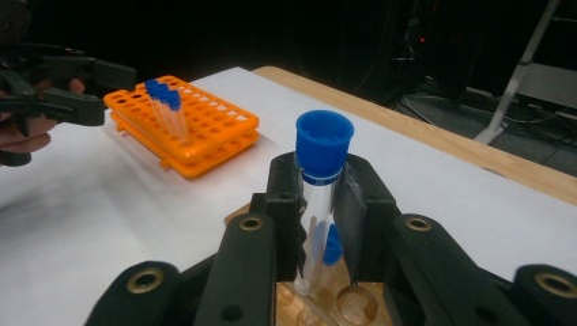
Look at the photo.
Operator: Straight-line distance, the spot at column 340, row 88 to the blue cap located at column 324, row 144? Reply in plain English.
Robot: 169.2cm
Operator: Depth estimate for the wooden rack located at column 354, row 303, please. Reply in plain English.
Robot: I'd estimate 16.3cm.
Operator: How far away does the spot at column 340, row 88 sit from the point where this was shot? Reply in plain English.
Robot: That's 168.3cm.
